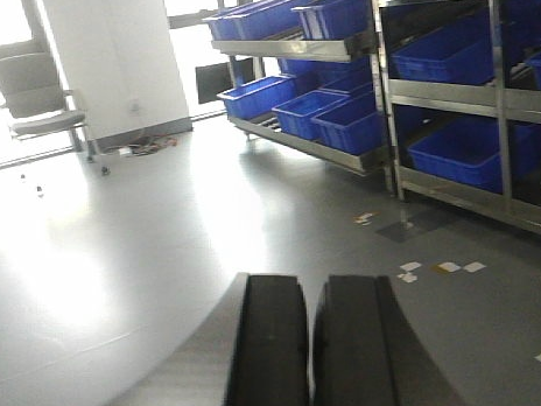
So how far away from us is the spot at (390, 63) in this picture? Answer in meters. 2.40 meters
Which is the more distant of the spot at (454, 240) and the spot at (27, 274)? the spot at (27, 274)
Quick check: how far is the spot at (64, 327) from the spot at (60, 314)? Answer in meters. 0.11 meters
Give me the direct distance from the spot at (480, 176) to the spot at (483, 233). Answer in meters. 0.24 meters
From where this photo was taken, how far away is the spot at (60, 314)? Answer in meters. 2.22 meters
